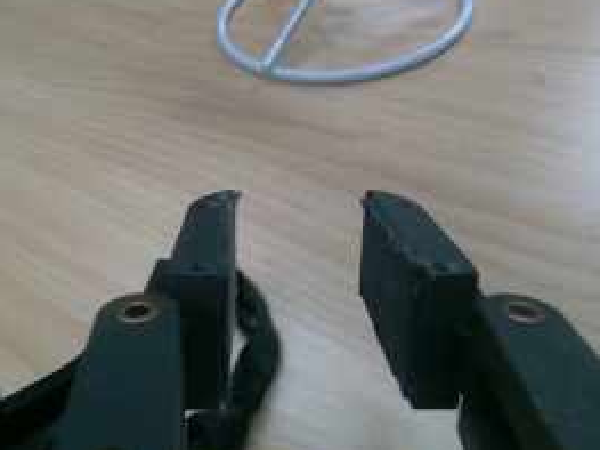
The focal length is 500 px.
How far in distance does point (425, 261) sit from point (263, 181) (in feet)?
0.412

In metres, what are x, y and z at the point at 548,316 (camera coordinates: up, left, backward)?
(-0.013, -0.034, -0.072)

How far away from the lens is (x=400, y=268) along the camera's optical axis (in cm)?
8.2

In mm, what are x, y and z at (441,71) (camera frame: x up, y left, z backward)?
(69, -63, -227)

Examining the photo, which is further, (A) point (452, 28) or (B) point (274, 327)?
(A) point (452, 28)

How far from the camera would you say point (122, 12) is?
0.306 meters

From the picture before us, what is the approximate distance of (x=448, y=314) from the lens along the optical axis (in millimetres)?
77

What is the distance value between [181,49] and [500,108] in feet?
0.548

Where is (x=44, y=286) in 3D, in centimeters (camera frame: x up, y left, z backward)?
(-2.2, 9.3, -17.4)

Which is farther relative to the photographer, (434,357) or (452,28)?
(452,28)

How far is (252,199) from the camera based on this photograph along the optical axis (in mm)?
190

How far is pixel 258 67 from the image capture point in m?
0.238

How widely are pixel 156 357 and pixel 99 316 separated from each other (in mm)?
13

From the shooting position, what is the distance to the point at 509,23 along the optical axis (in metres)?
0.245

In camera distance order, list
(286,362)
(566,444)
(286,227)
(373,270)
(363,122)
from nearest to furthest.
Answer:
(566,444), (373,270), (286,362), (286,227), (363,122)

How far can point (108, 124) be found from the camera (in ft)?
0.759

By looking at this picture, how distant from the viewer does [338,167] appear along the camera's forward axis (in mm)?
196

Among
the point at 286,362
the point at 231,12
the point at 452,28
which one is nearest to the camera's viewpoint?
the point at 286,362

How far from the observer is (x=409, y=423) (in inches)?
5.27

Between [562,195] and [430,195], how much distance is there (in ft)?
0.142

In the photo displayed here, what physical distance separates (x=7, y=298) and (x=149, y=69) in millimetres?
142

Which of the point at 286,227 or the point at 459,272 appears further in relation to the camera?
the point at 286,227

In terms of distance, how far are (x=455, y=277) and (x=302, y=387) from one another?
0.081 metres
